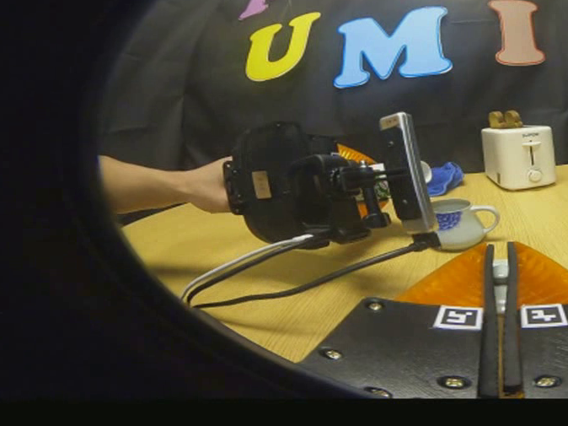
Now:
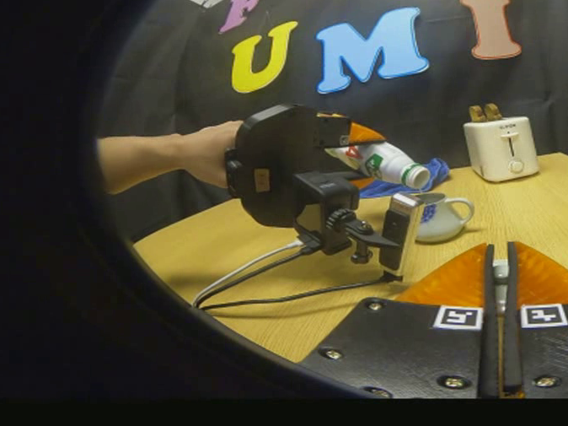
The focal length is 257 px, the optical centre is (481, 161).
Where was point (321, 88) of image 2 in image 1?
[338, 83]
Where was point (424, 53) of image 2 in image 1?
[447, 54]
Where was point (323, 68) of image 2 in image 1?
[342, 62]
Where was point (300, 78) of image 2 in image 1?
[317, 71]
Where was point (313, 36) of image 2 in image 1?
[335, 29]
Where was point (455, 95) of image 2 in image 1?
[474, 99]
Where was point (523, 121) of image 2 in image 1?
[546, 130]
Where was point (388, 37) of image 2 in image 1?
[412, 35]
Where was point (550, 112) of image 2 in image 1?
out of view
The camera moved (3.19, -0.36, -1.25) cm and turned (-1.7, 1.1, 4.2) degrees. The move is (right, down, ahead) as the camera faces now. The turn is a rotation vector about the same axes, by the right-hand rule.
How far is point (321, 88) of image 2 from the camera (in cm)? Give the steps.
Same point in image 1: (338, 83)
Lens distortion: too large to triangulate
Depth ≈ 70.7 cm
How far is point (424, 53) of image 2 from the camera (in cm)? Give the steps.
Same point in image 1: (447, 54)
Lens distortion: too large to triangulate
Depth ≈ 70.8 cm
